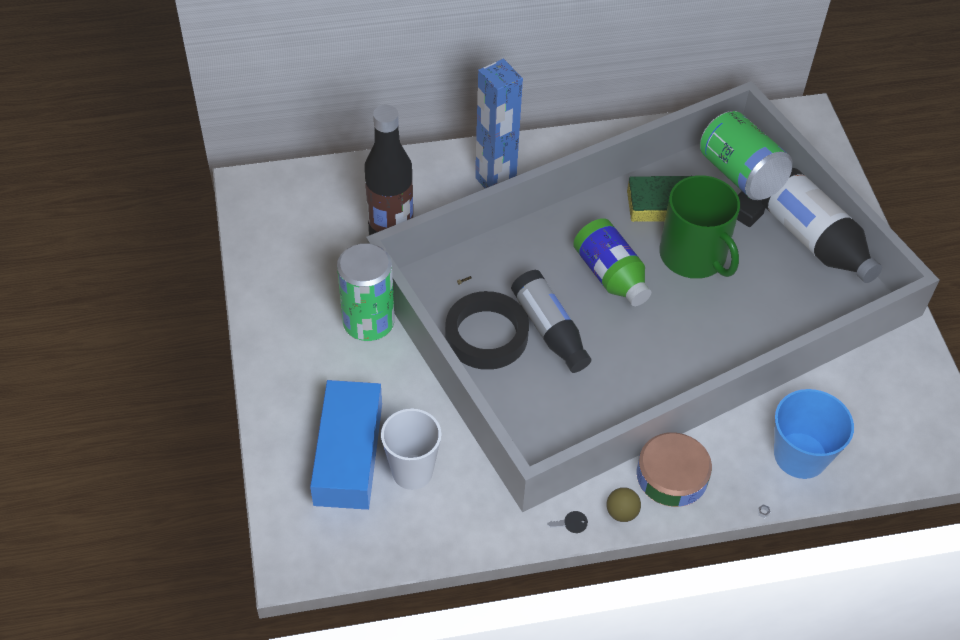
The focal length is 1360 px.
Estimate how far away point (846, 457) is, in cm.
163.8
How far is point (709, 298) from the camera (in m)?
1.772
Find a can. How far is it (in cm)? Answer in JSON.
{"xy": [674, 469], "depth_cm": 158.3}
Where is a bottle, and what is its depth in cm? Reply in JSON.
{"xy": [551, 319], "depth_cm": 168.7}
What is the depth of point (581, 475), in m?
1.592
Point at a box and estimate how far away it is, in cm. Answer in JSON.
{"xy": [347, 445], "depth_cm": 157.9}
